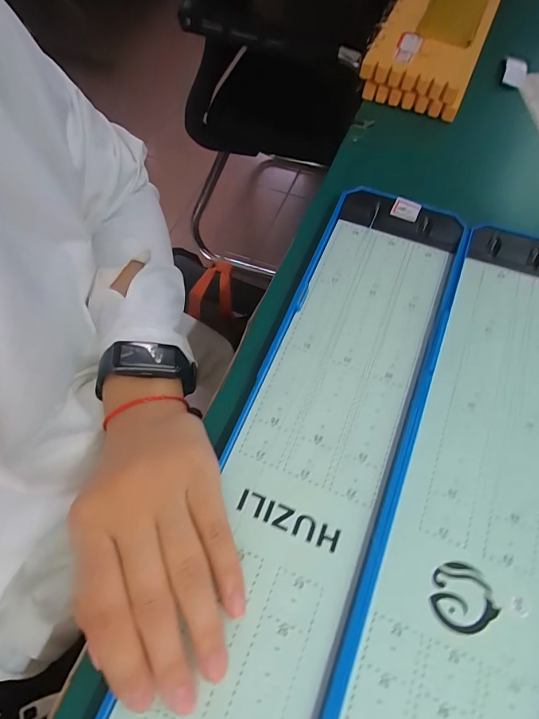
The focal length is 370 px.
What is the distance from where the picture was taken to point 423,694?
0.155 metres

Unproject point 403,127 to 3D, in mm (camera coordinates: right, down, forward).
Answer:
(111, -191, 316)

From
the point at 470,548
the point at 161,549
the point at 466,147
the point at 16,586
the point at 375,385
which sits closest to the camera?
the point at 161,549

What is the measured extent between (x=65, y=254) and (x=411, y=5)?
1.192 ft

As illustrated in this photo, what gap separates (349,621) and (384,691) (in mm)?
29

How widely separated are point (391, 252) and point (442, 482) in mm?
149

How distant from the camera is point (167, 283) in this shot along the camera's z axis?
293 millimetres

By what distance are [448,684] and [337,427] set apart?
12.0cm

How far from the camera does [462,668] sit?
0.520ft

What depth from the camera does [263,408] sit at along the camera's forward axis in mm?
208

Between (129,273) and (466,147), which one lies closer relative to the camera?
(129,273)

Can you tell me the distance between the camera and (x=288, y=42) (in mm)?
588

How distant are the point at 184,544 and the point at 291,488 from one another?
0.060 meters

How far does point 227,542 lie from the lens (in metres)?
0.167

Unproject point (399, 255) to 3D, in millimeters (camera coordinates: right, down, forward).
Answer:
(87, -68, 251)

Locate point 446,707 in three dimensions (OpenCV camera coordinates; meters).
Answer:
(0.075, 0.148, 0.153)

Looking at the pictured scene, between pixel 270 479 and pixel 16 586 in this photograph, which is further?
pixel 16 586

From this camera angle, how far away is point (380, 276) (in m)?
0.244

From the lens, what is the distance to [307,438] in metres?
0.202

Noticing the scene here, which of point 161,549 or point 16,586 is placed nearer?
point 161,549

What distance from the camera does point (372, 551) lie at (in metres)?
0.177

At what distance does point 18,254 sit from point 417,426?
0.241 metres

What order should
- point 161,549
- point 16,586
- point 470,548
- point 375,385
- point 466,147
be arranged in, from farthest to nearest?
point 466,147, point 16,586, point 375,385, point 470,548, point 161,549
